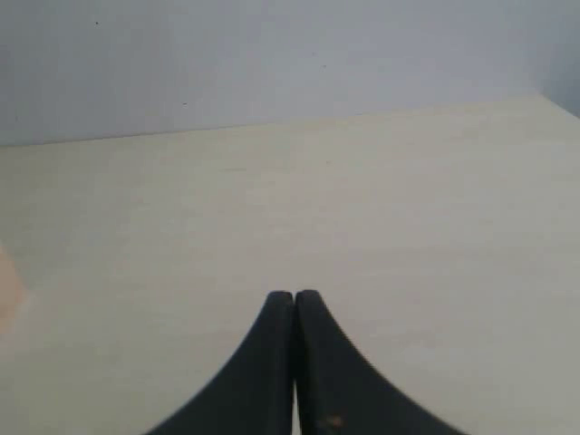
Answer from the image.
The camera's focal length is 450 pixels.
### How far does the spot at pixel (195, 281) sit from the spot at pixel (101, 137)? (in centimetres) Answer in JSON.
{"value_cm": 39.1}

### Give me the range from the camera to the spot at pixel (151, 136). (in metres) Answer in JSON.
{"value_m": 0.677}

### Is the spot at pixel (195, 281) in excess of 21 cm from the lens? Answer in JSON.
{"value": true}

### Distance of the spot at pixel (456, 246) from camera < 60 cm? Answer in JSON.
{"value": true}

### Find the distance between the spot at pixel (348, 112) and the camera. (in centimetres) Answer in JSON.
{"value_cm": 68.8}

